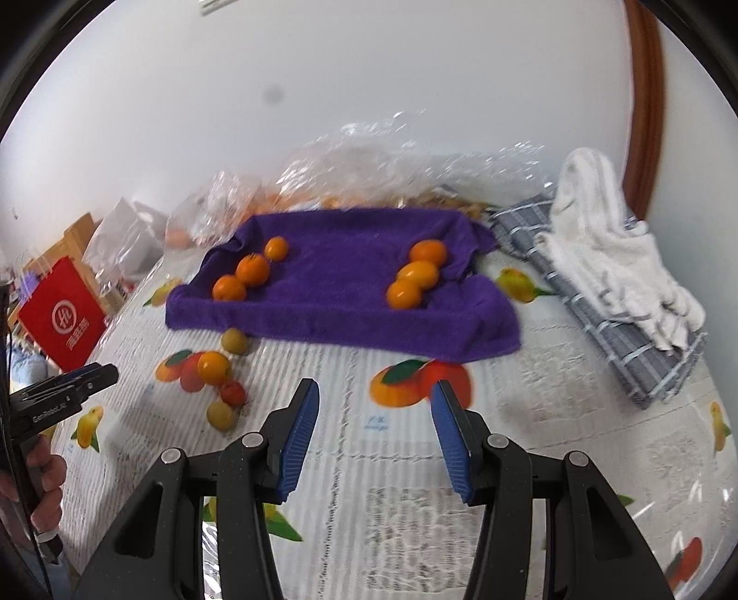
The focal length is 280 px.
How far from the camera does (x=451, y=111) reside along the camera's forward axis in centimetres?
37.6

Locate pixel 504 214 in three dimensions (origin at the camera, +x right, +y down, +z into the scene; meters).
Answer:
(0.180, -0.137, 0.348)

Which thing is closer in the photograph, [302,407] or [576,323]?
[302,407]

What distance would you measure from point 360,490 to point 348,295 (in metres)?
0.196

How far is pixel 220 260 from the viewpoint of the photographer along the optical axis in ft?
1.117

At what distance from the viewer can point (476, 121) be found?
0.380 metres

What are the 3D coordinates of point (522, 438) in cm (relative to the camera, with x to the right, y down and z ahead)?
(11.1, 9.3, 17.8)

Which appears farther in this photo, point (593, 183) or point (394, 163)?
point (394, 163)

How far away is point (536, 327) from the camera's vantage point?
0.253m

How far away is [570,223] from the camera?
0.298 metres

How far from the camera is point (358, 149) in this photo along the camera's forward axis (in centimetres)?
41.1

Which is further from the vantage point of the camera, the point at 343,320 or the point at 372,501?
the point at 343,320

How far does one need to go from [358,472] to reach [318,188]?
0.406 meters

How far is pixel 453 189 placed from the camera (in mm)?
385

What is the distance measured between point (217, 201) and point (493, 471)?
1.692 ft

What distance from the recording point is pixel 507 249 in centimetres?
35.5

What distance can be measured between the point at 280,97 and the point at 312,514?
0.577 m

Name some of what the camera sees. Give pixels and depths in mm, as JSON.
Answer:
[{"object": "purple towel", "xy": [342, 296], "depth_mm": 302}, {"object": "fruit-print tablecloth", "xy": [531, 383], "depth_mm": 210}]
